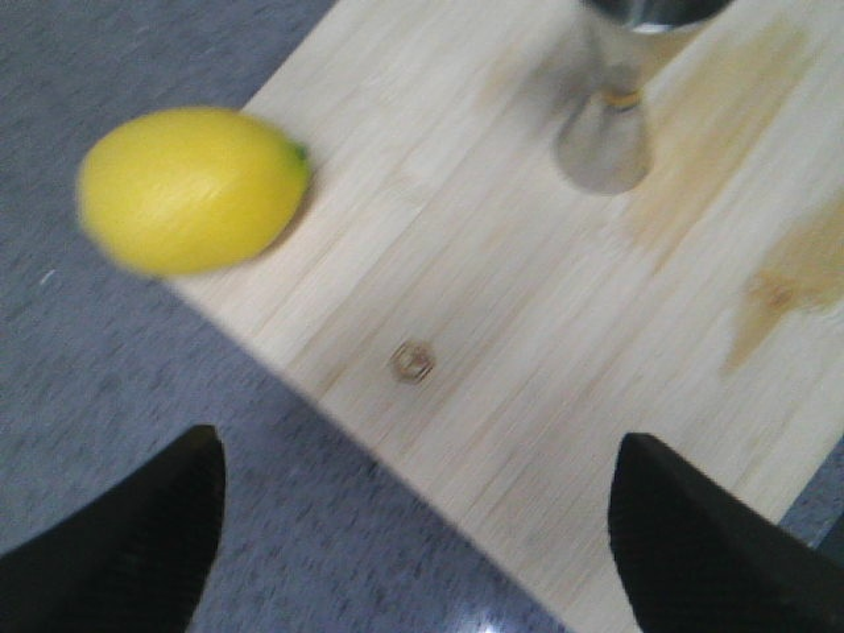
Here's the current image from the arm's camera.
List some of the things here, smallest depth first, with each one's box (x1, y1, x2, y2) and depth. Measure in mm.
1. yellow lemon: [76, 107, 310, 276]; 230 mm
2. wooden cutting board: [173, 0, 844, 633]; 264 mm
3. silver metal jigger: [555, 0, 732, 194]; 274 mm

